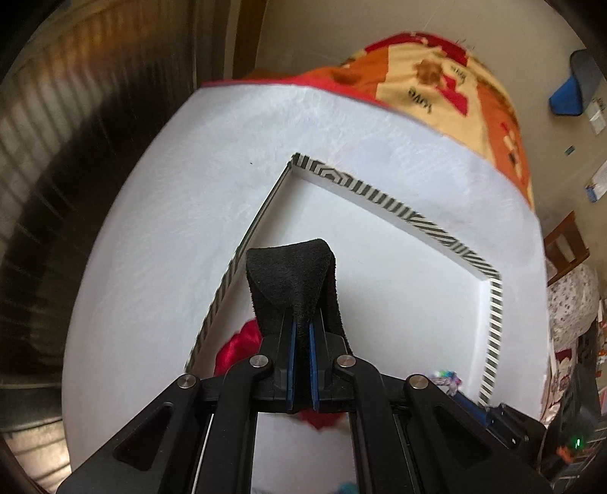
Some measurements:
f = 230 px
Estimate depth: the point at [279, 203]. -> 231 mm
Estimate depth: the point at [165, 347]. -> 162 mm
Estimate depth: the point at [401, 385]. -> 66 mm
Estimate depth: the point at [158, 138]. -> 223 mm
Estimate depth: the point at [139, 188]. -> 200 mm
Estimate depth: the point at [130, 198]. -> 194 mm
